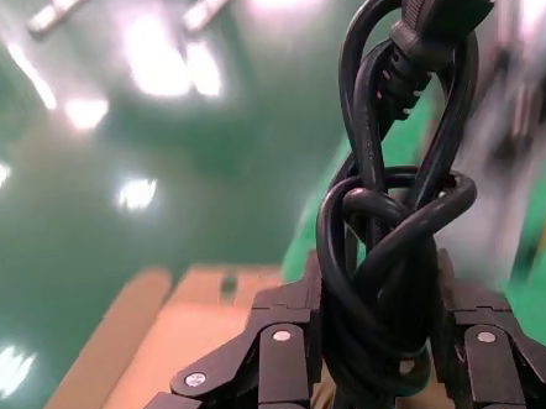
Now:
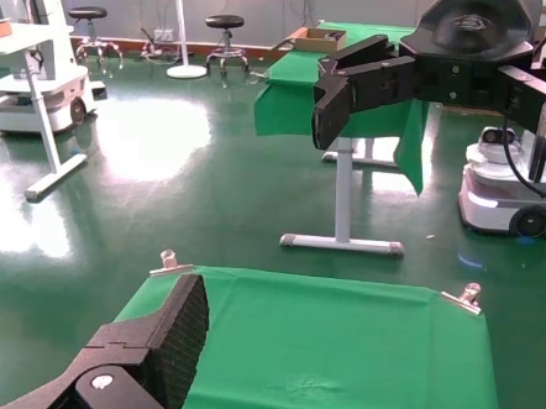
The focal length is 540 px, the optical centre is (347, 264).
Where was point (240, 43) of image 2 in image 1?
out of view
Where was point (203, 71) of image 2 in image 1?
out of view
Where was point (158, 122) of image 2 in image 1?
out of view
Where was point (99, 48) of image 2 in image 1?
out of view
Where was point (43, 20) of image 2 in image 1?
out of view
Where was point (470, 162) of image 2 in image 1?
out of view
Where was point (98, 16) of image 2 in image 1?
out of view
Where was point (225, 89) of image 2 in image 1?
out of view
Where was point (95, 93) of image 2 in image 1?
out of view
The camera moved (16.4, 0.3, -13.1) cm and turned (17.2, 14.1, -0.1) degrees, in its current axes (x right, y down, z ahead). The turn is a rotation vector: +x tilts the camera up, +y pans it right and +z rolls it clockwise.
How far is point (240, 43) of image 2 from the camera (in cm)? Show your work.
In image 1: out of view, so can't triangulate
Depth ≈ 522.3 cm
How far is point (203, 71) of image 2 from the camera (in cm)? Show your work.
In image 1: out of view, so can't triangulate
Depth ≈ 475.6 cm
